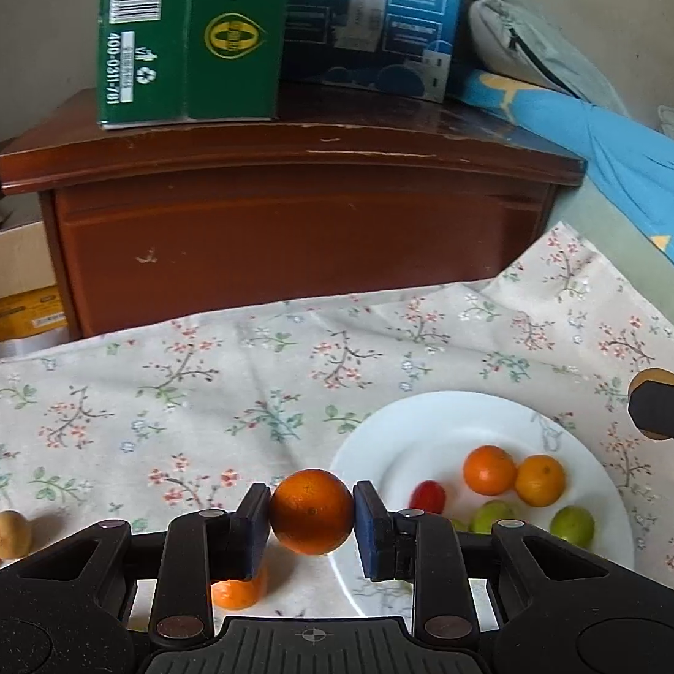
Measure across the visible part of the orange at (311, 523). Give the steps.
Physical span ~ 2.9 cm
Endpoints: (311, 469), (311, 554)
Span in the image = 554 - 469 = 85 px
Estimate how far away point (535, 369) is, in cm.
36.2
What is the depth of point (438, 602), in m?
0.068
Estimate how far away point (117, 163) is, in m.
0.242
